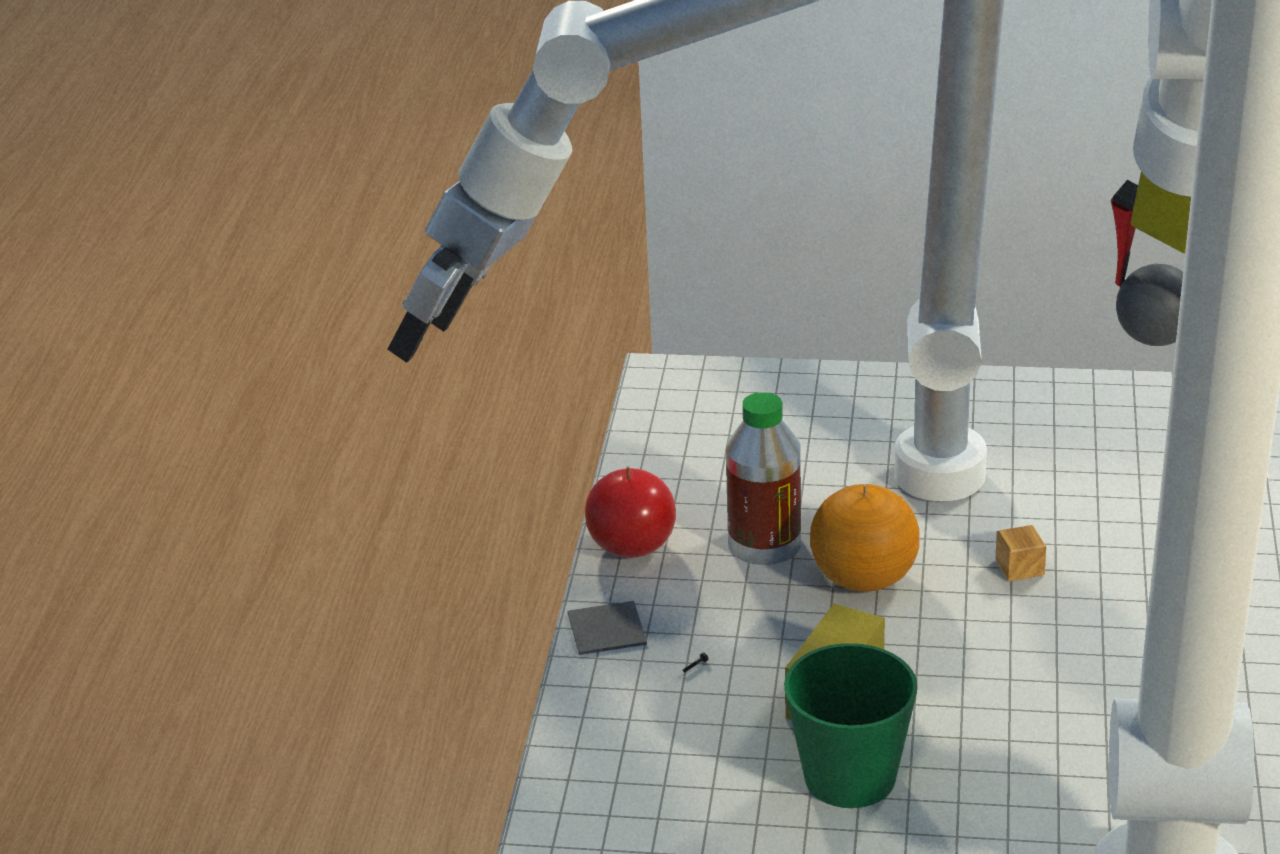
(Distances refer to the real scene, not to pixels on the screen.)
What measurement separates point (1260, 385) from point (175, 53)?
3.703 meters

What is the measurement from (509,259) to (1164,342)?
2.399 meters

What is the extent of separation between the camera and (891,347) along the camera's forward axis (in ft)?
7.793

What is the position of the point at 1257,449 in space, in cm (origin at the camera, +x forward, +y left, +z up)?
(132.9, -33.3, -1.2)

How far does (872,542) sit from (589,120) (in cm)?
268.7

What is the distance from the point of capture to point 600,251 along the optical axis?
401.5cm

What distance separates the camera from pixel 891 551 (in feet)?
5.971

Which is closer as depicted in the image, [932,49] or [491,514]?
[932,49]

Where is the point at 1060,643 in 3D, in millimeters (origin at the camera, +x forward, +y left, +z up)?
(1802, -307, -158)

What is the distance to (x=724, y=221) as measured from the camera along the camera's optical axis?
7.622 ft

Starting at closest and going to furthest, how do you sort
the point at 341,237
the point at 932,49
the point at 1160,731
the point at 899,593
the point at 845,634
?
the point at 1160,731 → the point at 845,634 → the point at 899,593 → the point at 932,49 → the point at 341,237

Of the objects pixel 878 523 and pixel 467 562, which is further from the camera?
pixel 467 562

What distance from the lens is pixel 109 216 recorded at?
13.734 ft

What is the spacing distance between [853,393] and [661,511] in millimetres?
286

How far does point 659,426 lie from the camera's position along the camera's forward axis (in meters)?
2.064

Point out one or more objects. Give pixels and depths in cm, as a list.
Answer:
- cup (850, 699): 169.7 cm
- ball (1151, 304): 166.9 cm

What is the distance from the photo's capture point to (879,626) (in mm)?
1755

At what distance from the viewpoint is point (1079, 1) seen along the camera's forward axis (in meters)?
2.155
